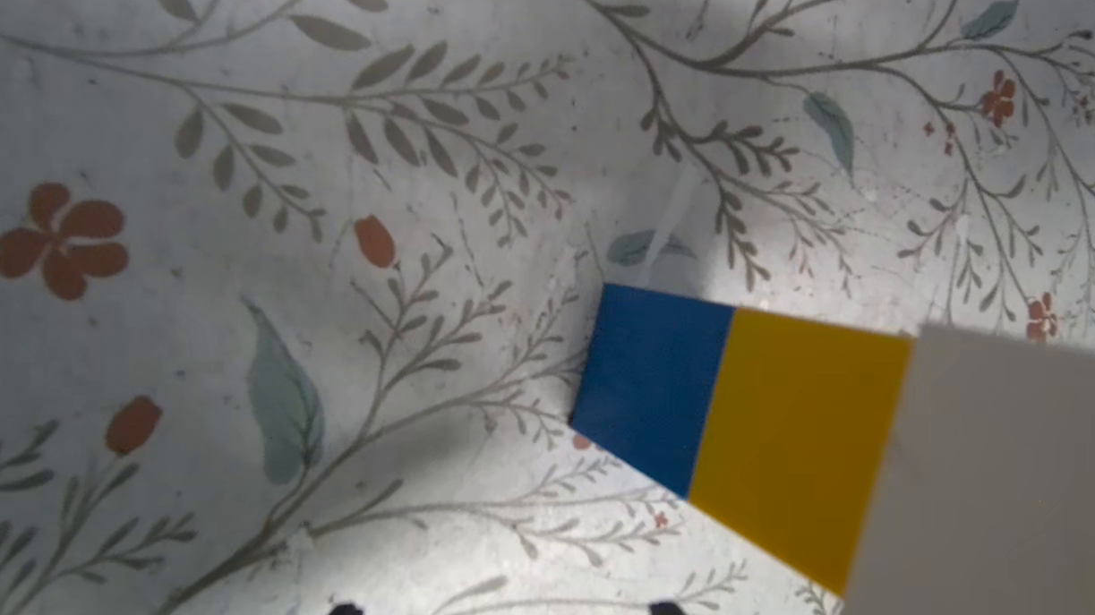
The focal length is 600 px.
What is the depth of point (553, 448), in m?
0.13
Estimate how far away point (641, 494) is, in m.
0.14
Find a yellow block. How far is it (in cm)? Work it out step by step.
Location: (808, 380)
Endpoints: (763, 548), (825, 324)
Size in pixels = √((825 - 763)² + (548 - 324)²) = 232 px
True size ≈ 3.1 cm
Distance from the camera = focal length · true size / size in pixels = 600 · 3.1 / 232 = 8.0 cm
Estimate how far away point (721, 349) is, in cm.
10.0
